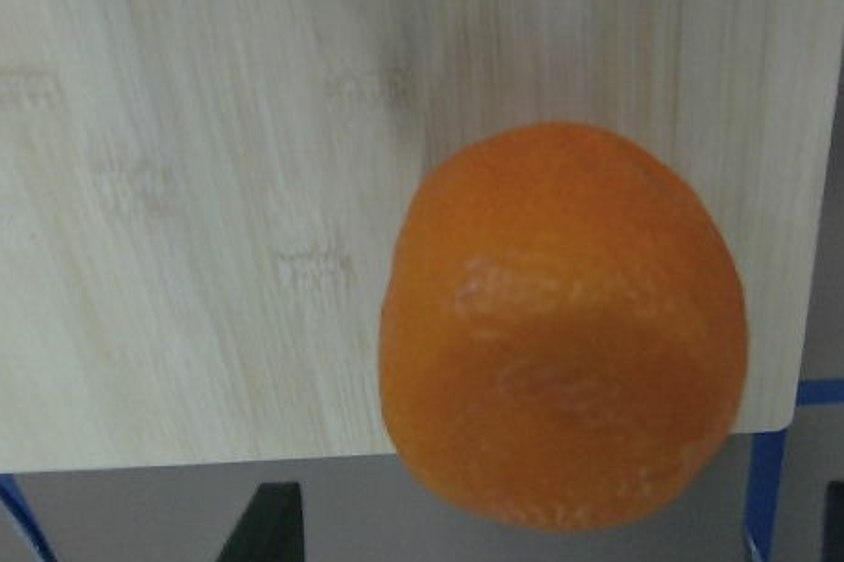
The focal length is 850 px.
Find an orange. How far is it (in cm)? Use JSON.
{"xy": [564, 334], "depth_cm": 13.2}
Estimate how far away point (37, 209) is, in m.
0.187
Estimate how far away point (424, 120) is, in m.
0.177
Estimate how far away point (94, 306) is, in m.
0.201
